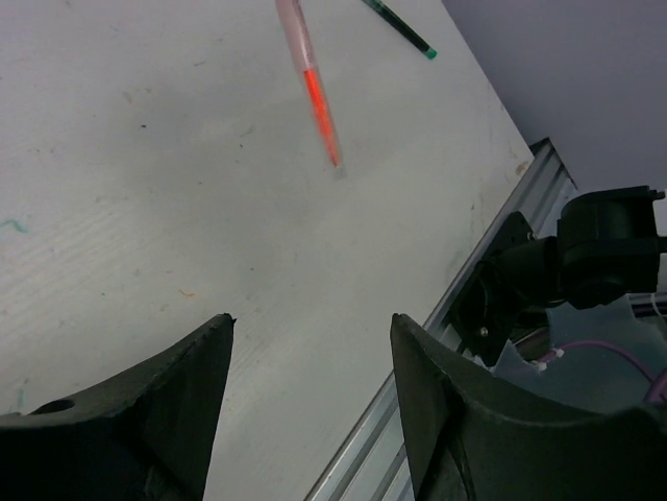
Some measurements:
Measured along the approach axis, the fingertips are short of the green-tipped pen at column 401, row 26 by 41.0cm.
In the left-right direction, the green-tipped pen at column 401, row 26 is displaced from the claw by 8.0cm to the right.
